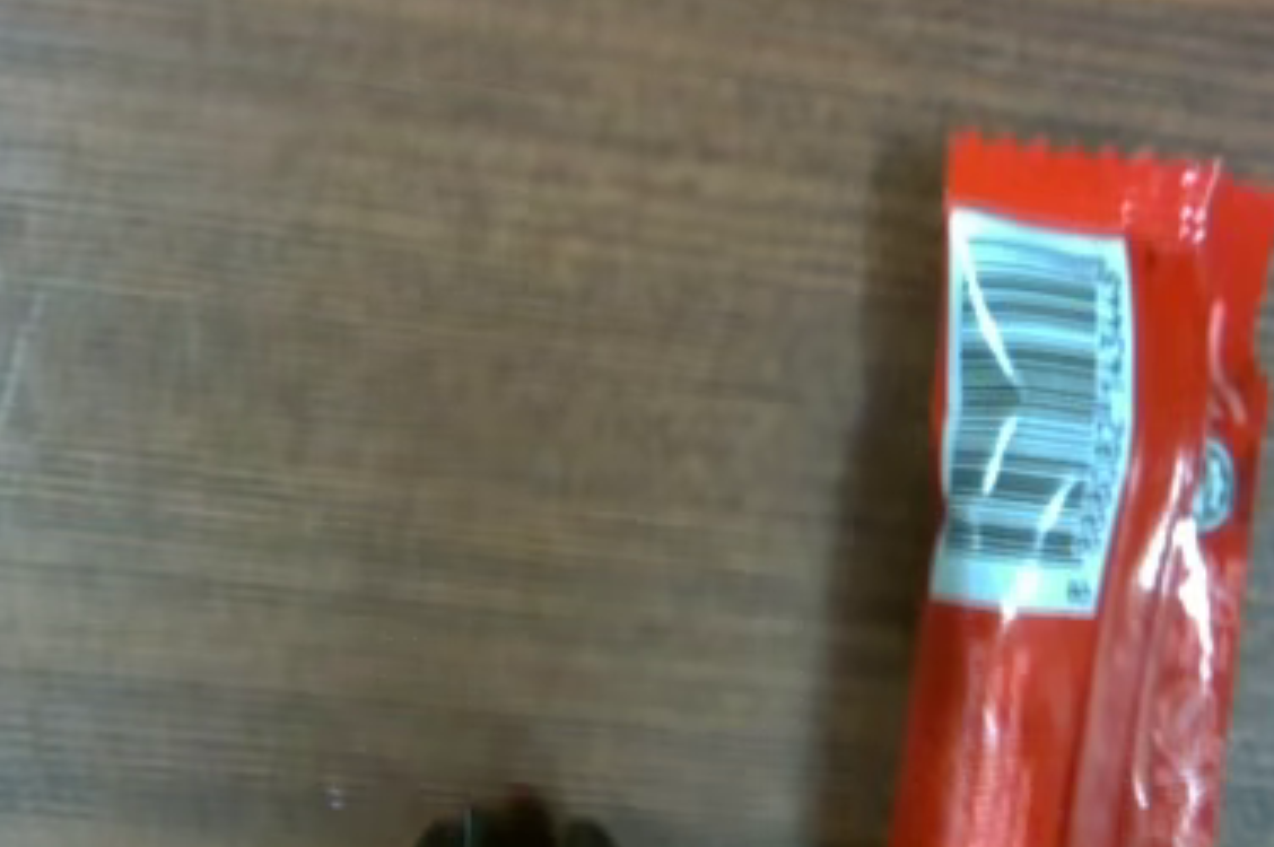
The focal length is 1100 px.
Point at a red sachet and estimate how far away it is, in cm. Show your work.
Pixel: (1106, 265)
Opposite edges: (925, 606), (1236, 634)
Size in the image = √((1236 − 925)² + (634 − 606)²) = 312 px
Actual size ≈ 2.8 cm
Distance from the camera = focal length × actual size ÷ size in the image = 1100 × 2.8 ÷ 312 = 9.9 cm
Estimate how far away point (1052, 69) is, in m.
0.100
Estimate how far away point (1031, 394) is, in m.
0.091
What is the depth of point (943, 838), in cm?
9.3
